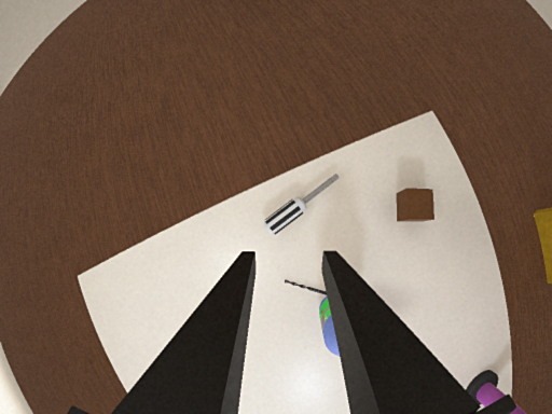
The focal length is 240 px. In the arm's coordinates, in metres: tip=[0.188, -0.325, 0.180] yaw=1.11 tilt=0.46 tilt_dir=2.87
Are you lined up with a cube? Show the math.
Cube: at (415, 205)
Going straight down, the gripper lands at: (298, 245)
Error right in the picture: about 0.175 m
Error up in the picture: about 0.054 m
Picture right, in the arm's axes = (cos(yaw), sin(yaw)) = (cos(1.11), sin(1.11)) = (0.445, 0.896)
Picture up, in the arm's axes = (-sin(yaw), cos(yaw)) = (-0.896, 0.445)
Move = error right * picture right + error up * picture up = 0.175 * (0.445, 0.896) + 0.054 * (-0.896, 0.445) = (0.029, 0.181) m
Target = tip + move = (0.188, -0.325) + (0.029, 0.181) = (0.217, -0.144) m
Distance to move = sqrt(0.029^2 + 0.181^2) = 0.183 m
Lined up (within 0.02 m)? 0.183 >= 0.02, so no
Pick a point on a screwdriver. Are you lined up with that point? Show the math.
Screwdriver: at (293, 209)
Going straight down, the gripper lands at: (298, 245)
Error right in the picture: about -0.006 m
Error up in the picture: about 0.053 m
Picture right, in the arm's axes = (cos(yaw), sin(yaw)) = (cos(1.11), sin(1.11)) = (0.445, 0.896)
Picture up, in the arm's axes = (-sin(yaw), cos(yaw)) = (-0.896, 0.445)
Move = error right * picture right + error up * picture up = -0.006 * (0.445, 0.896) + 0.053 * (-0.896, 0.445) = (-0.050, 0.018) m
Target = tip + move = (0.188, -0.325) + (-0.050, 0.018) = (0.138, -0.307) m
Distance to move = sqrt((-0.050)^2 + 0.018^2) = 0.053 m
Lined up (within 0.02 m)? 0.053 >= 0.02, so no
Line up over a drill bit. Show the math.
Drill bit: at (308, 288)
Going straight down, the gripper lands at: (298, 245)
Error right in the picture: about 0.016 m
Error up in the picture: about -0.068 m
Picture right, in the arm's axes = (cos(yaw), sin(yaw)) = (cos(1.11), sin(1.11)) = (0.445, 0.896)
Picture up, in the arm's axes = (-sin(yaw), cos(yaw)) = (-0.896, 0.445)
Move = error right * picture right + error up * picture up = 0.016 * (0.445, 0.896) + (-0.068) * (-0.896, 0.445) = (0.068, -0.016) m
Target = tip + move = (0.188, -0.325) + (0.068, -0.016) = (0.256, -0.341) m
Distance to move = sqrt(0.068^2 + (-0.016)^2) = 0.070 m
Lined up before the move (within 0.02 m)? 0.070 >= 0.02, so no
